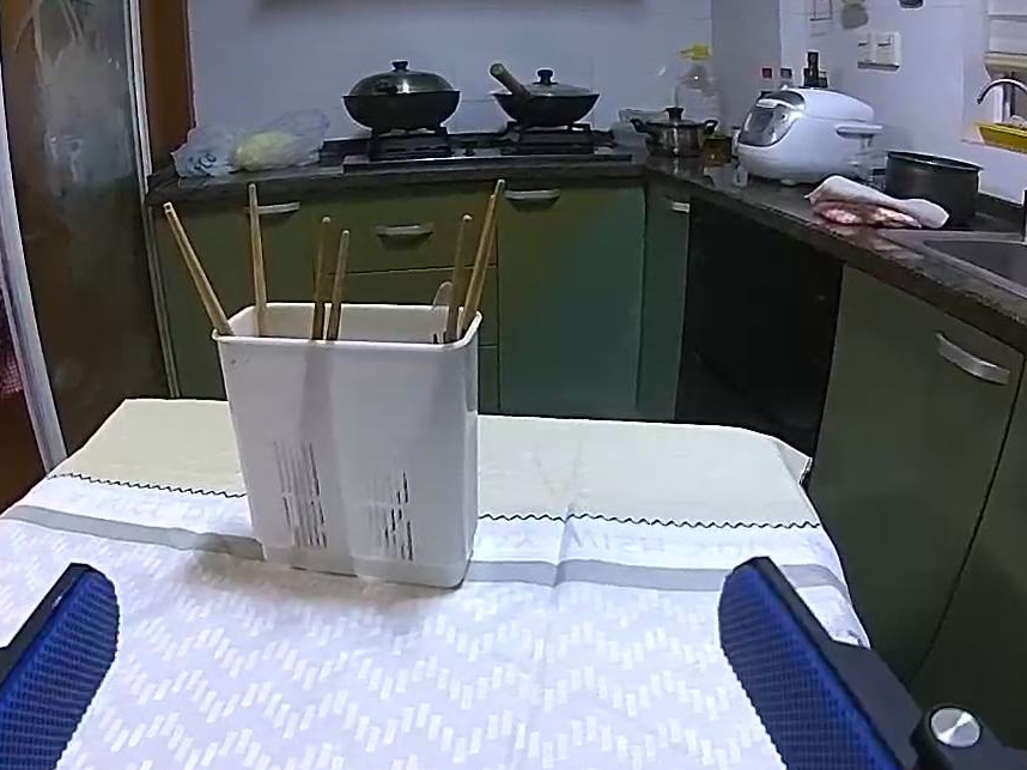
1. Give your best guess for how wide the utensil holder at (359, 429) is. Report lengths in cm. Just the number.
13.9
2. Say the depth of the chopstick at (260, 299). Report lengths in cm. Just the number.
44.7
